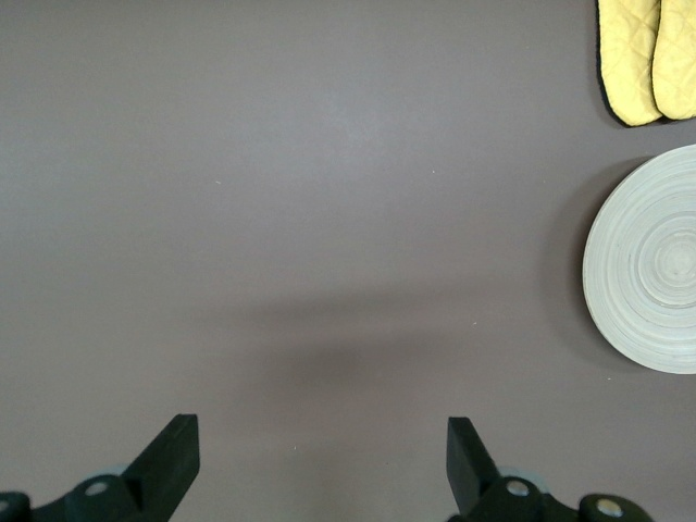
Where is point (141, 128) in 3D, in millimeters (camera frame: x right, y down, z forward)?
(-271, -177, 541)

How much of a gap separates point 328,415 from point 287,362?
0.098 meters

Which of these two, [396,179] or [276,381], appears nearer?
[396,179]

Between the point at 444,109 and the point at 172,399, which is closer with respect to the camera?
the point at 444,109

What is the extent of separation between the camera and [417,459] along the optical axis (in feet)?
1.995

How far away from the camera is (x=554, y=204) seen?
0.555 metres

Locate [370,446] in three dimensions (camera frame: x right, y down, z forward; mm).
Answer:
(27, 260, 605)

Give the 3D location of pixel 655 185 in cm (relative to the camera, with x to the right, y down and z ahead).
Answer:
(38.3, -10.1, 52.7)

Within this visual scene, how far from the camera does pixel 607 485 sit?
61.4 centimetres

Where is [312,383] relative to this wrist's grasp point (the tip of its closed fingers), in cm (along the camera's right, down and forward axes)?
(-4.4, 10.3, 42.6)

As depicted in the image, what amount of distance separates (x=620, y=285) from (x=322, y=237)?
397 millimetres

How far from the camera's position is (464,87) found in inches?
20.99

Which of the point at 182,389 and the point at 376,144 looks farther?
the point at 182,389

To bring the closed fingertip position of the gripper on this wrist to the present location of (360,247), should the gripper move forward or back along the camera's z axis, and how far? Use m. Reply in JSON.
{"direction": "forward", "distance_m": 0.397}

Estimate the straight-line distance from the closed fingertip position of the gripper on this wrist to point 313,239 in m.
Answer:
0.409

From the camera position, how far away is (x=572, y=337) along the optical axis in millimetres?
582

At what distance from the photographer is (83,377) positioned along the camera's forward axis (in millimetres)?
591

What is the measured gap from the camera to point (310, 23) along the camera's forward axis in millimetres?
522

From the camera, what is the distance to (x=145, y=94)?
0.535 m

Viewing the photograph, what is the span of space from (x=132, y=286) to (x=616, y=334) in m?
0.651

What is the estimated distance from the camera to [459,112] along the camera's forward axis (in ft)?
1.763

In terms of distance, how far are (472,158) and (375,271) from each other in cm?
19.4

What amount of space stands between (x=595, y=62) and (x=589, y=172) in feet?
0.447

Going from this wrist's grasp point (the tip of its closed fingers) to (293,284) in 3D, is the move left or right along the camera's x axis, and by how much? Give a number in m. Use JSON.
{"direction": "left", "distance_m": 0.068}

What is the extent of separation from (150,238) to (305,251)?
0.208 metres
